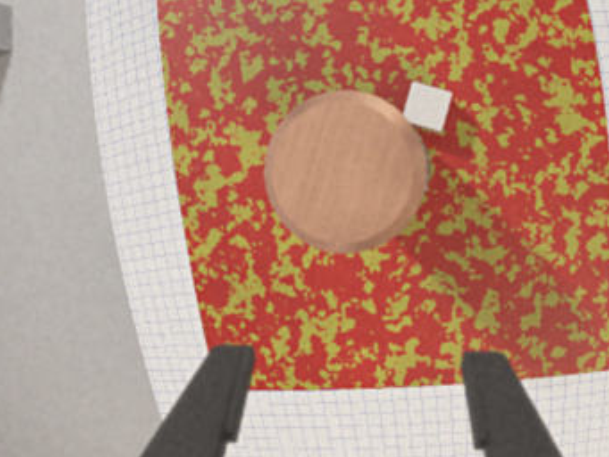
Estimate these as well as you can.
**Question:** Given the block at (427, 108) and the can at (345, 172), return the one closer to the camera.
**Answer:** can

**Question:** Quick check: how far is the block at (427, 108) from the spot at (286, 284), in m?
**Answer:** 0.140

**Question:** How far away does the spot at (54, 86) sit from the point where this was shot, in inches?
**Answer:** 48.3

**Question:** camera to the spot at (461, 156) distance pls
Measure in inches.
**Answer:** 10.3

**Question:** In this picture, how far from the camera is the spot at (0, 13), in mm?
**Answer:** 1203

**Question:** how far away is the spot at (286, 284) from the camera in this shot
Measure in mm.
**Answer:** 302

